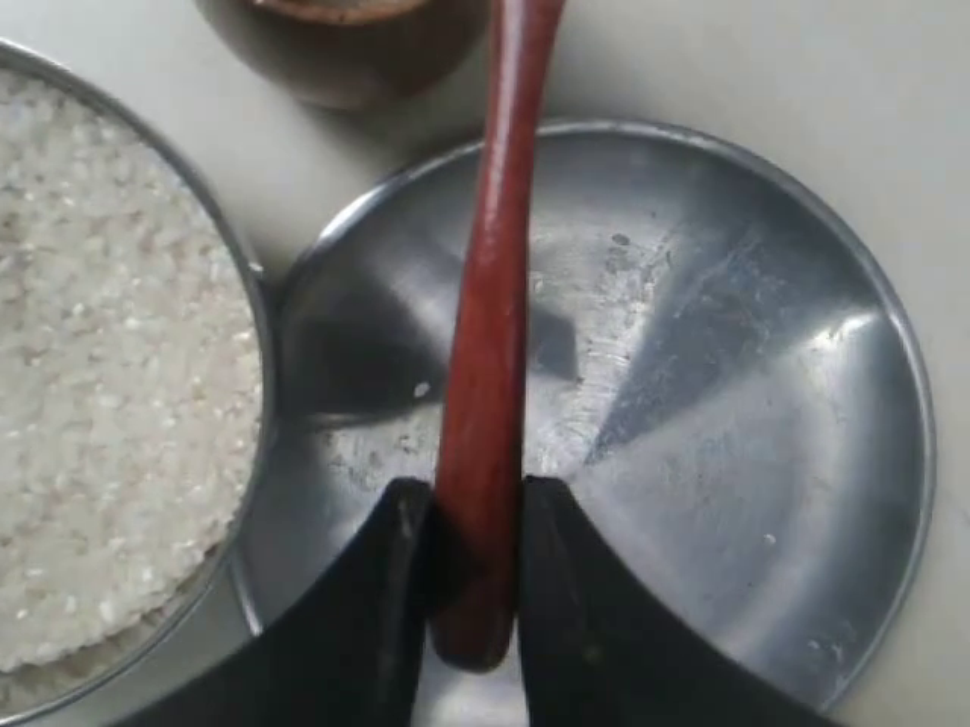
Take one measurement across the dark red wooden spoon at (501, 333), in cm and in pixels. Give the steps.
True span: about 1.0 cm
Endpoints: (457, 330), (526, 336)
Span in pixels = sqrt((526 - 457)^2 + (336 - 330)^2) = 69 px
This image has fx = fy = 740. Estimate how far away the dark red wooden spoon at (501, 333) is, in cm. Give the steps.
Depth = focal length * true span / span in pixels = 740 * 1.0 / 69 = 10.7 cm
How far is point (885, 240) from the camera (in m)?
0.234
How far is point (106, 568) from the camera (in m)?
0.157
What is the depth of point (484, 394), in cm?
10.7
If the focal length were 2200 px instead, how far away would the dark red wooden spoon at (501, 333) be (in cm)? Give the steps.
Depth = focal length * true span / span in pixels = 2200 * 1.0 / 69 = 31.9 cm
